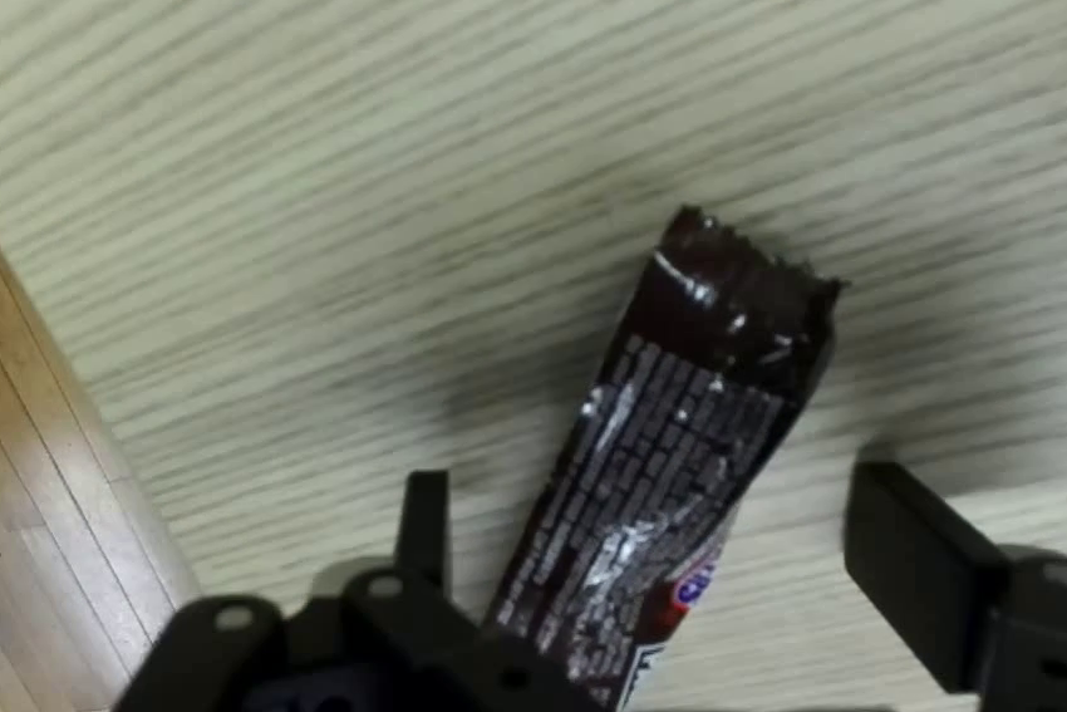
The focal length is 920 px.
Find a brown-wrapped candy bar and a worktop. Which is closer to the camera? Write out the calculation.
Brown-wrapped candy bar: at (657, 472), depth ≈ 14.3 cm
Worktop: at (235, 285), depth ≈ 16.8 cm
Compare the depths: 14.3 < 16.8
Closer: brown-wrapped candy bar
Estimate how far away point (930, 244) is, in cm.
14.3
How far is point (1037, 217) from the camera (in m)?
0.139
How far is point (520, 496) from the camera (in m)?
0.176
